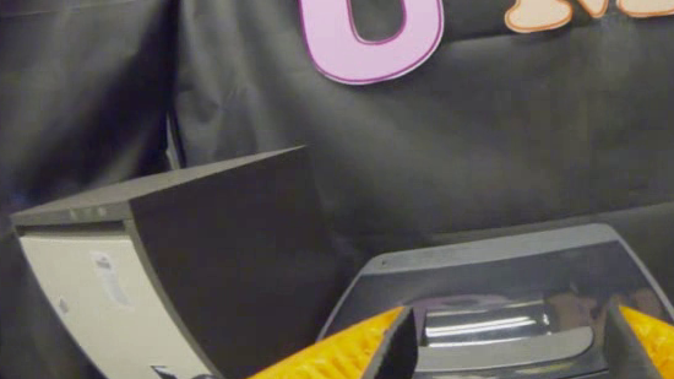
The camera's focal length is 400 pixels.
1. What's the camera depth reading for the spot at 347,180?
It's about 72.6 cm away.
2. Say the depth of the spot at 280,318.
About 41.1 cm.
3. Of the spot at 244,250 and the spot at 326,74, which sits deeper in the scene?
The spot at 326,74 is the farther one.
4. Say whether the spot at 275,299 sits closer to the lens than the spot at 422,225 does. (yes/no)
Yes
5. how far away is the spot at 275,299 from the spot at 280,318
About 2.3 cm.
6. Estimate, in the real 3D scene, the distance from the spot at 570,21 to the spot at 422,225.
That's roughly 46.8 cm.
